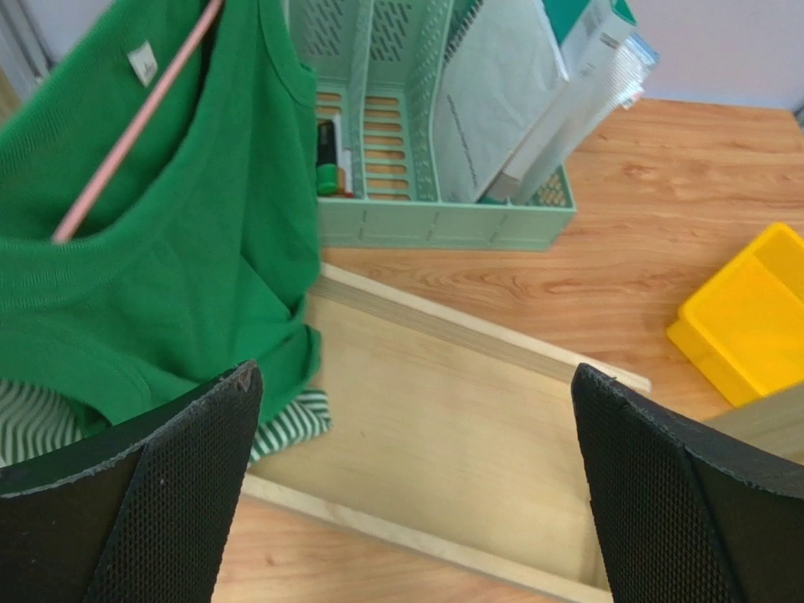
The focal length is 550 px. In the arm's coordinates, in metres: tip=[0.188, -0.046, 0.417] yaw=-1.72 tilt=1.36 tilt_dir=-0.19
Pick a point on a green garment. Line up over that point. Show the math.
Green garment: pixel (111, 316)
Where the gripper would land: (335, 521)
Error right in the picture ~ -0.128 m
Error up in the picture ~ 0.064 m
Picture right, in the arm's axes = (cos(yaw), sin(yaw)) = (cos(-1.72), sin(-1.72)) = (-0.149, -0.989)
Picture up, in the arm's axes = (-sin(yaw), cos(yaw)) = (0.989, -0.149)
Move = error right * picture right + error up * picture up = -0.128 * (-0.149, -0.989) + 0.064 * (0.989, -0.149) = (0.082, 0.117) m
Target = tip + move = (0.188, -0.046) + (0.082, 0.117) = (0.270, 0.071) m
Distance to move = sqrt(0.082**2 + 0.117**2) = 0.143 m
Already lined up (within 0.02 m)? 0.143 >= 0.02, so no
